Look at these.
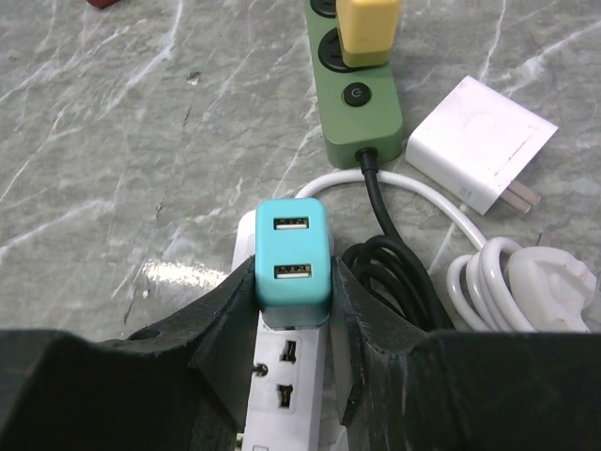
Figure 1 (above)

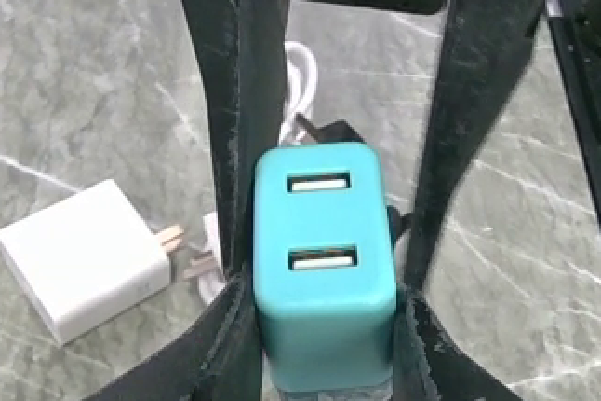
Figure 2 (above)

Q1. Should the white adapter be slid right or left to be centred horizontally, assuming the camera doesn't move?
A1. right

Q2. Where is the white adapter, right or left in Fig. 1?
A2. right

